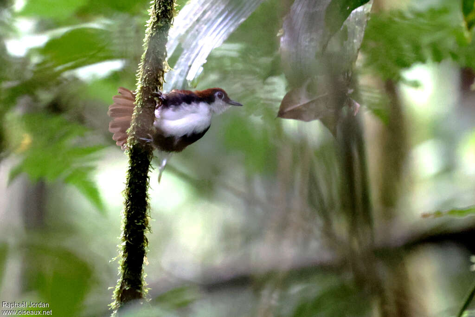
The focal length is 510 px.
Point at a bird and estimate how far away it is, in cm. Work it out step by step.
Location: (170, 117)
Opposite edges: (109, 126), (241, 105)
Size in pixels = √((241 − 109)² + (126 − 105)²) = 134 px
Actual size ≈ 12.5 cm
Distance from the camera = focal length × actual size / size in pixels = 510 × 12.5 / 134 = 47.6 cm
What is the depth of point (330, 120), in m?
0.441
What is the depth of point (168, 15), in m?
0.410
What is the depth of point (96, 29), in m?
0.690
